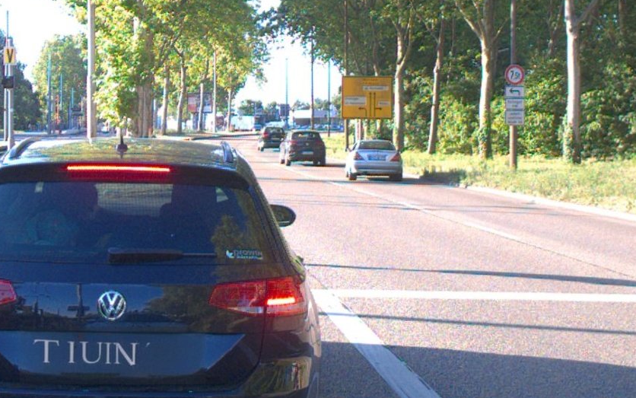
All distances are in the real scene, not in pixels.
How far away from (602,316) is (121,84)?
3109cm

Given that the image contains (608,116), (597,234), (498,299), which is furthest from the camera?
(608,116)

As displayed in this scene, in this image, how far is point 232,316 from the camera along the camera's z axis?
4.75 metres

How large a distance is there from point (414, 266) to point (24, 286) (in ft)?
32.2

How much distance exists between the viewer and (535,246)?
1740cm

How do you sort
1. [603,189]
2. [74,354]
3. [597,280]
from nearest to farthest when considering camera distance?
1. [74,354]
2. [597,280]
3. [603,189]

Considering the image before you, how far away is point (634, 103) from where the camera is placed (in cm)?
5311

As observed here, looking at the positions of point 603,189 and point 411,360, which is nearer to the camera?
point 411,360

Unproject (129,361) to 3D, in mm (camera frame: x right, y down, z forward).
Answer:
(-720, 591, 4686)

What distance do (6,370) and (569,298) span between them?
26.7 feet

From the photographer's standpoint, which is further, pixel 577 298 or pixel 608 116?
pixel 608 116

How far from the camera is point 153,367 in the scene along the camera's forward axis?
15.6 feet

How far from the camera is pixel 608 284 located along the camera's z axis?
13168 millimetres

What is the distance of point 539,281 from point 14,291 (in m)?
9.14

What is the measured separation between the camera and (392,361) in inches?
334

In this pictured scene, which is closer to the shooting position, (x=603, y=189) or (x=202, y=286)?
(x=202, y=286)

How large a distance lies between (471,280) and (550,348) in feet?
13.1

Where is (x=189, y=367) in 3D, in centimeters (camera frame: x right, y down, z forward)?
(-49, 61, 471)

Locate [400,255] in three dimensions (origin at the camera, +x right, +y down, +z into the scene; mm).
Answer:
(1008, 655, 15507)

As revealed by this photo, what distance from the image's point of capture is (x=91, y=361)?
4.67 metres

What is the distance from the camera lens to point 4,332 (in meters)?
4.59

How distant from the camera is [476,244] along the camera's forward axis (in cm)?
1734

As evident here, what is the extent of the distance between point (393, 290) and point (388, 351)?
131 inches
